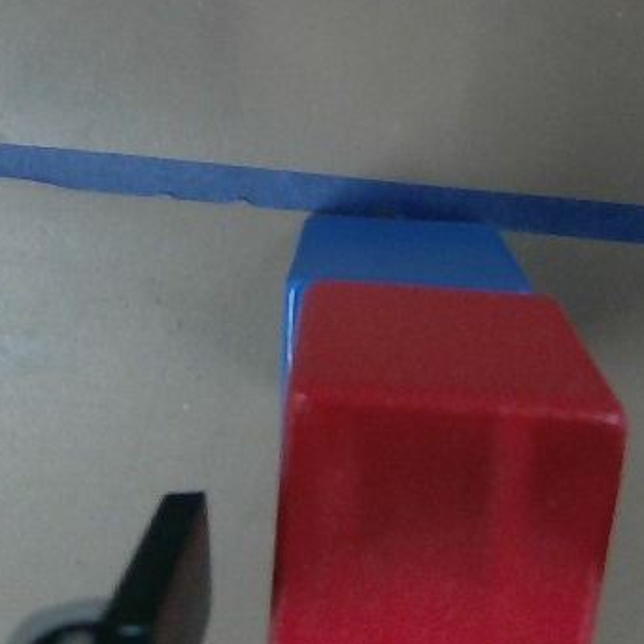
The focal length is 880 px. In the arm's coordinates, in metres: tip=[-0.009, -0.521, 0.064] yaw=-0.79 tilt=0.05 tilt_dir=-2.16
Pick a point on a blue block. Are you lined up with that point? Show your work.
Blue block: at (403, 257)
Going straight down, the gripper lands at: (432, 518)
Error right in the image ≈ -0.004 m
Error up in the image ≈ 0.040 m
Image right, in the arm's axes = (cos(yaw), sin(yaw)) = (cos(-0.79), sin(-0.79)) = (0.704, -0.710)
Image up, in the arm's axes = (-sin(yaw), cos(yaw)) = (0.710, 0.704)
Move = error right × image right + error up × image up = -0.004 × (0.704, -0.710) + 0.040 × (0.710, 0.704) = (0.026, 0.031) m
New position = tip + move = (-0.009, -0.521) + (0.026, 0.031) = (0.017, -0.490) m
Length of the move = √(0.026² + 0.031²) = 0.040 m
Lined up (within 0.02 m)? 0.040 ≥ 0.02, so no
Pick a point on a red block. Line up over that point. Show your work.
Red block: at (448, 465)
Going straight down, the gripper lands at: (432, 518)
Error right in the image ≈ 0.000 m
Error up in the image ≈ 0.025 m
Image right, in the arm's axes = (cos(yaw), sin(yaw)) = (cos(-0.79), sin(-0.79)) = (0.704, -0.710)
Image up, in the arm's axes = (-sin(yaw), cos(yaw)) = (0.710, 0.704)
Move = error right × image right + error up × image up = 0.000 × (0.704, -0.710) + 0.025 × (0.710, 0.704) = (0.018, 0.018) m
New position = tip + move = (-0.009, -0.521) + (0.018, 0.018) = (0.009, -0.503) m
Length of the move = √(0.018² + 0.018²) = 0.025 m
Lined up before the move (within 0.02 m)? 0.025 ≥ 0.02, so no
